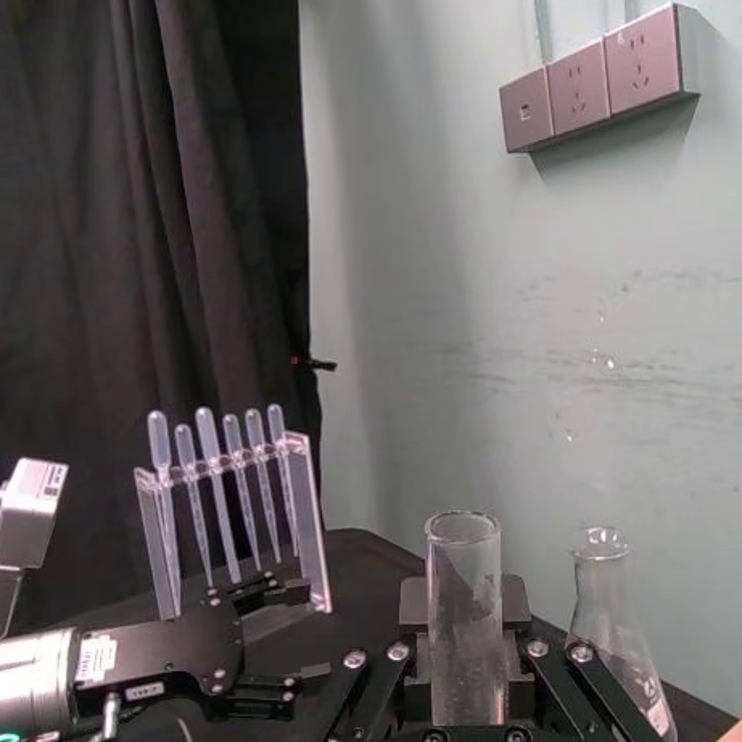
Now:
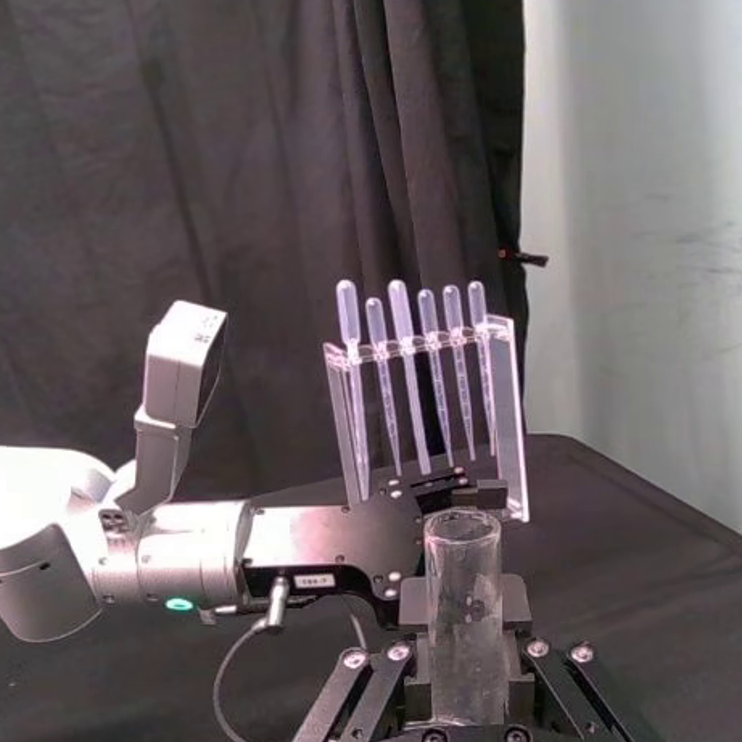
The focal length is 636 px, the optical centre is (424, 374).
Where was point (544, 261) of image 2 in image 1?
[333, 366]
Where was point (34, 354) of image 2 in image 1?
out of view
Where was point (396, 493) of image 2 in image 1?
[215, 601]
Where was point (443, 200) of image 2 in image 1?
[238, 319]
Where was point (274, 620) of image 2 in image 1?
[109, 733]
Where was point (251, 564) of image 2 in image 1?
[83, 685]
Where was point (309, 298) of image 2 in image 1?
[100, 409]
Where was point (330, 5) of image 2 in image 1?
[123, 135]
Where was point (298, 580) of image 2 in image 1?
[129, 693]
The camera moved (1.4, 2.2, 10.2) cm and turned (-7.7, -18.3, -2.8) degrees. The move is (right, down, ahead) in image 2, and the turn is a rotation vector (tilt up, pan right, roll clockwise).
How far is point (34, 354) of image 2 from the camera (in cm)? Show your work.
Match in image 1: out of view, so can't triangulate
Depth by eye: about 118.6 cm
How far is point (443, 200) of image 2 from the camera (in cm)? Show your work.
Match in image 1: (238, 319)
Lens distortion: small
With the camera's turn undone = (238, 319) rotated by (7.7, 18.3, 2.8) degrees = (450, 231)
Shift in y = 231 - 200 = 31 px
Pixels from centre = 231 - 374 = -143 px
Depth = (focal length * move down - pixels from centre * move ahead) / shift = (636 * 2.2 - (-143) * 10.2) / 31 = (1399.2 - (-1458.6)) / 31 = 2857.8 / 31 = 92.2 cm
